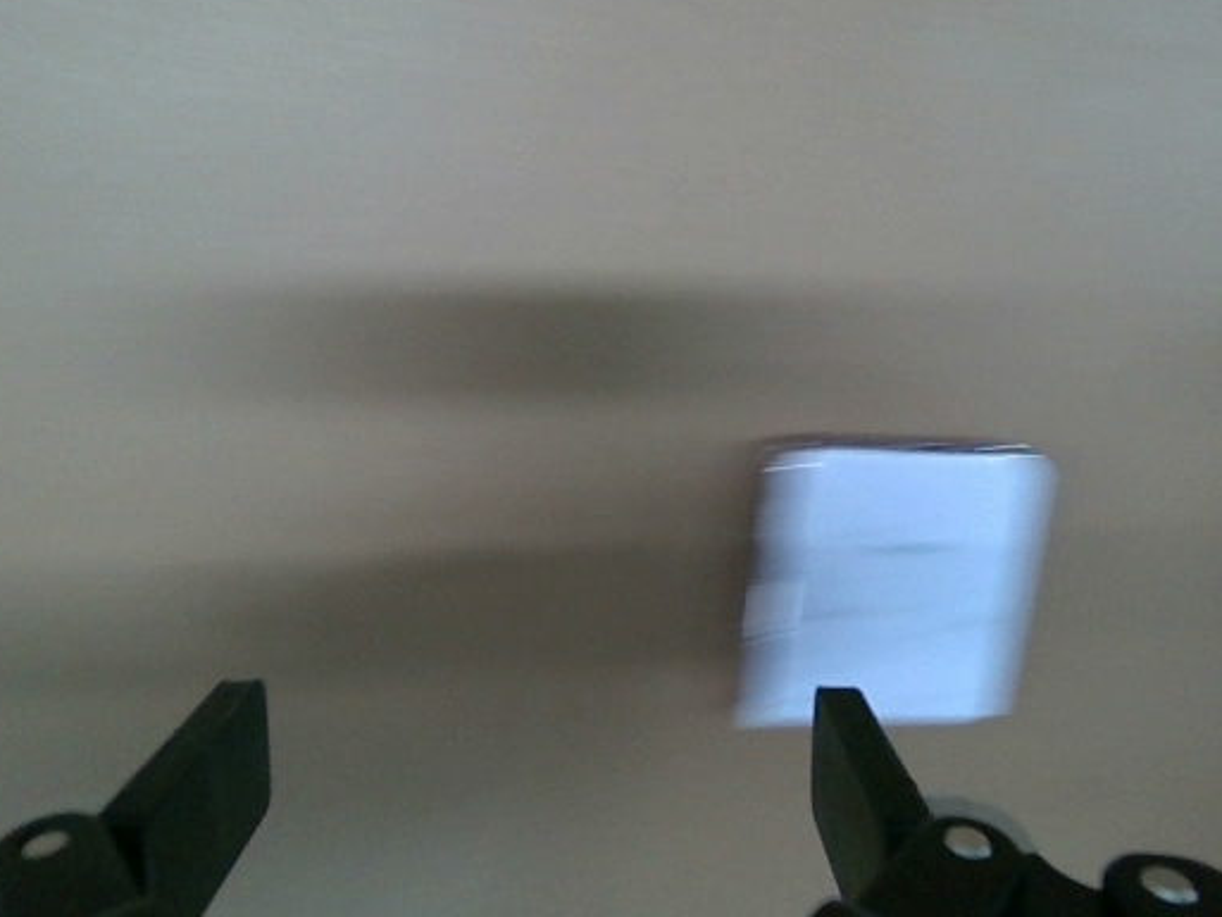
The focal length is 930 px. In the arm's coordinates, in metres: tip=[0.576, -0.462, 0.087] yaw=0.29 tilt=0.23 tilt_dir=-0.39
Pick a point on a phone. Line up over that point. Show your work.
Phone: at (896, 560)
Going straight down, the gripper lands at: (500, 503)
Gap right in the picture: about 0.115 m
Gap up in the picture: about -0.024 m
Picture right, in the arm's axes = (cos(yaw), sin(yaw)) = (cos(0.29), sin(0.29)) = (0.958, 0.286)
Picture up, in the arm's axes = (-sin(yaw), cos(yaw)) = (-0.286, 0.958)
Move = gap right * picture right + gap up * picture up = 0.115 * (0.958, 0.286) + (-0.024) * (-0.286, 0.958) = (0.117, 0.010) m
Goal = tip + move = (0.576, -0.462) + (0.117, 0.010) = (0.693, -0.452) m
Distance to move = sqrt(0.117^2 + 0.010^2) = 0.117 m
Lined up already (within 0.02 m)? 0.117 >= 0.02, so no
